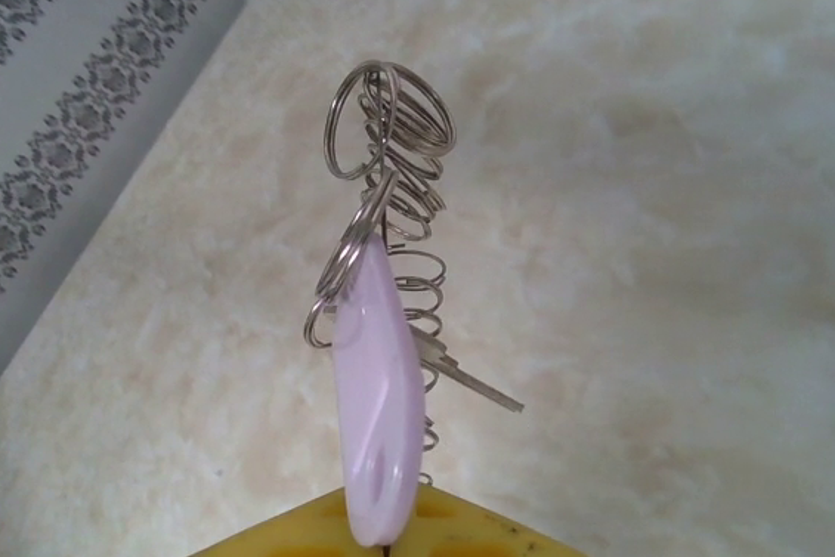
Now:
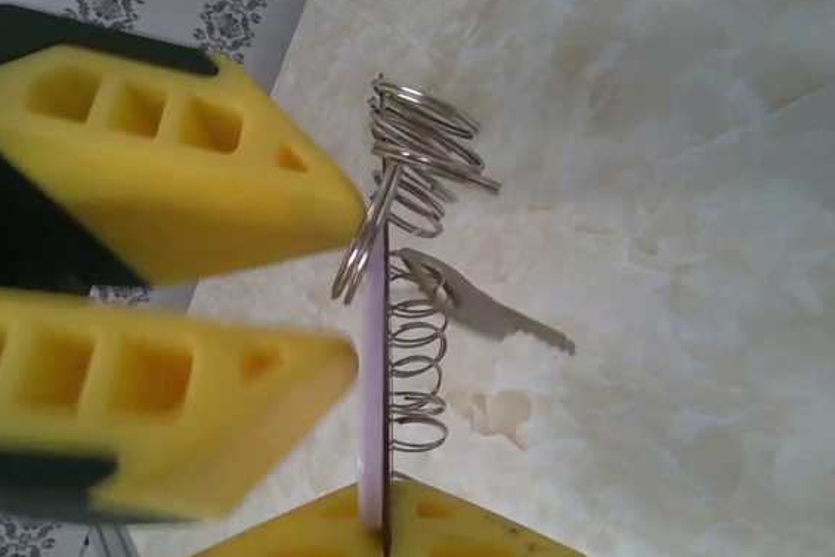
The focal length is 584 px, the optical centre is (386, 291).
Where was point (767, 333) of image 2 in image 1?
[593, 298]
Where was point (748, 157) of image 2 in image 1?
[597, 170]
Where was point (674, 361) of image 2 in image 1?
[523, 319]
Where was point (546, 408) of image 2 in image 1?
hidden
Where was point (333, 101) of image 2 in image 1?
[257, 94]
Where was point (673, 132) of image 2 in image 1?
[545, 147]
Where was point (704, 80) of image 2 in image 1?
[573, 111]
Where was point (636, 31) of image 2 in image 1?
[528, 69]
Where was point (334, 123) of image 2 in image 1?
[256, 113]
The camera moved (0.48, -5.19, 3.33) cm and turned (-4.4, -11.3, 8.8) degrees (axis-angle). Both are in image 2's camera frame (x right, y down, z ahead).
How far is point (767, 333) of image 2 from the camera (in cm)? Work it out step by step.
Match in image 1: (593, 298)
Lens distortion: small
With the camera's turn undone = (593, 298) rotated by (4.4, 11.3, -8.8) degrees = (730, 207)
Parallax in y = 207 - 333 = -126 px
Pixels from centre = 207 - 291 = -84 px
Depth = (focal length × move down - pixels from centre × move ahead) / parallax = (584 × (-5.19) - (-84) × 3.33) / (-126) = (-3030.96 - (-279.72)) / (-126) = -2751.24 / (-126) = 21.8 cm
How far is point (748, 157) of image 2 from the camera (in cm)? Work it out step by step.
Match in image 1: (597, 170)
Lens distortion: small
With the camera's turn undone = (597, 170) rotated by (4.4, 11.3, -8.8) degrees = (717, 64)
Parallax in y = 64 - 157 = -93 px
Pixels from centre = 64 - 291 = -227 px
Depth = (focal length × move down - pixels from centre × move ahead) / parallax = (584 × (-5.19) - (-227) × 3.33) / (-93) = (-3030.96 - (-755.91)) / (-93) = -2275.05 / (-93) = 24.5 cm
